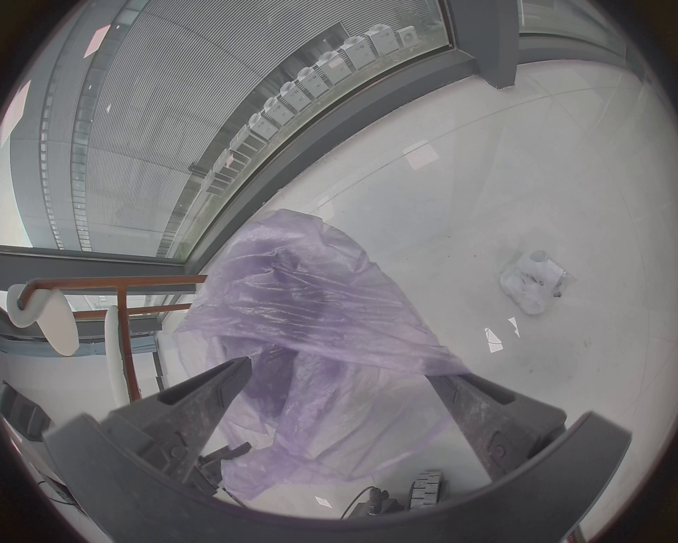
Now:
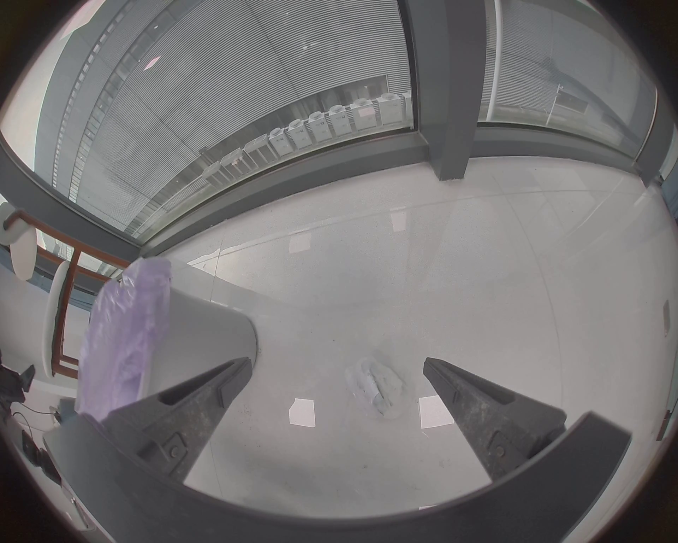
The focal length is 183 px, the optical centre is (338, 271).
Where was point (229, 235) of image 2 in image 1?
[295, 201]
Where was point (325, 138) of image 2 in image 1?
[376, 68]
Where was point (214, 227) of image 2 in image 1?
[269, 203]
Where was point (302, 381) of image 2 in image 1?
[455, 309]
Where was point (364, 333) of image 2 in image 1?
[502, 237]
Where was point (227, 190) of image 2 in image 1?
[273, 157]
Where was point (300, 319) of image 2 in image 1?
[430, 246]
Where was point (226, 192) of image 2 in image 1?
[273, 161]
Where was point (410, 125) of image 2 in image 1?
[450, 45]
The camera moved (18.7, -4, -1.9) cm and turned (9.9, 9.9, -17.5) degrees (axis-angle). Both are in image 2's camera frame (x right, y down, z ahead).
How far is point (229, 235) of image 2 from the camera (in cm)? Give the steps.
Match in image 1: (295, 201)
Lens distortion: too large to triangulate
Depth: about 51.8 cm
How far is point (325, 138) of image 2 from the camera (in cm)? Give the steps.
Match in image 1: (376, 68)
Lens distortion: too large to triangulate
Depth: about 38.5 cm
